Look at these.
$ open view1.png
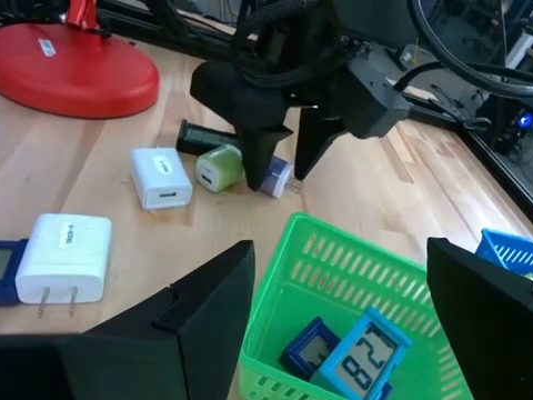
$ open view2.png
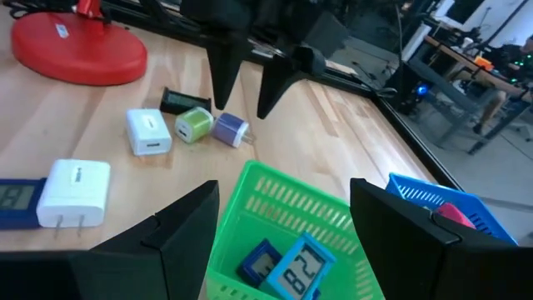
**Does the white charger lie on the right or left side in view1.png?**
left

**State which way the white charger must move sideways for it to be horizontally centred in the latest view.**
right

